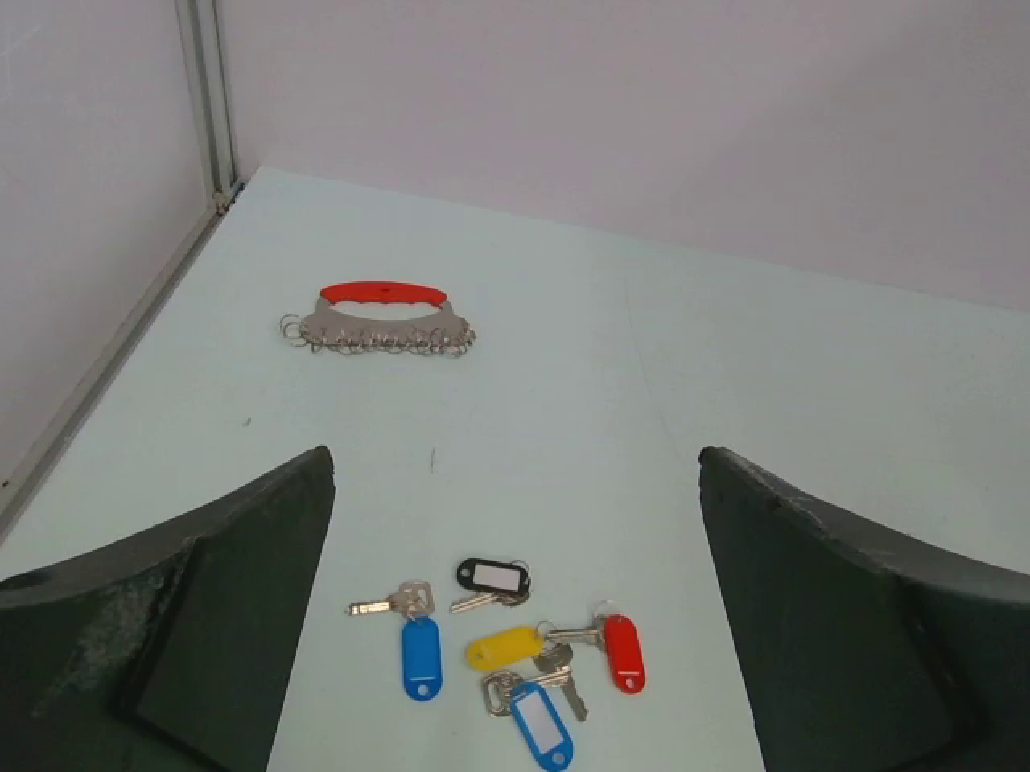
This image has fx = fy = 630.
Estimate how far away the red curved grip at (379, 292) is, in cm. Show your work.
Actual size ~ 11.6 cm
Edges: (321, 291), (446, 295)
Size in the image = sqrt((446 - 321)**2 + (295 - 291)**2) = 125 px
Depth = focal length * actual size / size in the image = 630 * 11.6 / 125 = 58.5 cm
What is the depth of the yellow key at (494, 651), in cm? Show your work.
Actual size ~ 4.7 cm
Edges: (467, 661), (540, 636)
Size in the image = sqrt((540 - 467)**2 + (661 - 636)**2) = 77 px
Depth = focal length * actual size / size in the image = 630 * 4.7 / 77 = 38.5 cm
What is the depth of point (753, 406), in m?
0.588
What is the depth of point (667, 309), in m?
0.670
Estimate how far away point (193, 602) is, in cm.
8.7
